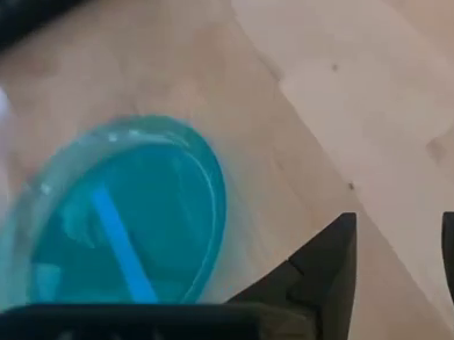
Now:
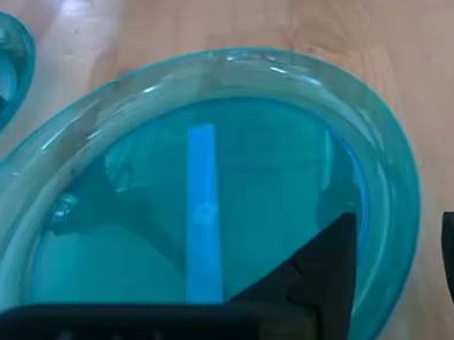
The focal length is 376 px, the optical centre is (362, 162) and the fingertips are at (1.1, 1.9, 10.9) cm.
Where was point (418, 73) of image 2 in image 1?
[220, 91]
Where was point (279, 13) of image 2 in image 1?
[117, 81]
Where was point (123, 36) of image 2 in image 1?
[15, 144]
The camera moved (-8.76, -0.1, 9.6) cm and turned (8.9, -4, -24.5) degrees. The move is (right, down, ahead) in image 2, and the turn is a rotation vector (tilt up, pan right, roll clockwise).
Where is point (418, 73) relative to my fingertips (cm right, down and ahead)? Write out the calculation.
Same point in image 1: (220, 91)
Lens distortion: small
With the camera's turn undone = (220, 91) rotated by (-8.9, 4, 24.5) degrees = (280, 105)
Shift in x = 280 - 418 = -138 px
Pixels from centre = 280 - 362 = -82 px
Depth = (focal length * move right - pixels from centre * move ahead) / shift = (376 * (-8.76) - (-82) * 9.6) / (-138) = (-3293.76 - (-787.2)) / (-138) = -2506.56 / (-138) = 18.2 cm
Right of the camera = (x - centre x) * depth / focal length = (418 - 362) * 18.2 / 376 = 2.7 cm
Down from the camera = (y - centre y) * depth / focal length = (73 - 162) * 18.2 / 376 = -4.3 cm
Offset = (right, down, depth) - fingertips = (2.7, -4.3, 18.2) - (1.1, 1.9, 10.9) = (1.6, -6.2, 7.3) cm
Would closing now pinch that exact spot? no
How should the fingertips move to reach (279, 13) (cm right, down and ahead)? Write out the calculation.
Same point in image 1: (117, 81)
Lens distortion: small
With the camera's turn undone = (117, 81) rotated by (-8.9, 4, 24.5) degrees = (200, 60)
Shift in x = 200 - 279 = -79 px
Pixels from centre = 200 - 362 = -162 px
Depth = (focal length * move right - pixels from centre * move ahead) / shift = (376 * (-8.76) - (-162) * 9.6) / (-79) = (-3293.76 - (-1555.2)) / (-79) = -1738.56 / (-79) = 22.0 cm
Right of the camera = (x - centre x) * depth / focal length = (279 - 362) * 22.0 / 376 = -4.9 cm
Down from the camera = (y - centre y) * depth / focal length = (13 - 162) * 22.0 / 376 = -8.7 cm
Offset = (right, down, depth) - fingertips = (-4.9, -8.7, 22.0) - (1.1, 1.9, 10.9) = (-6.0, -10.6, 11.1) cm
Would closing now pinch that exact spot? no
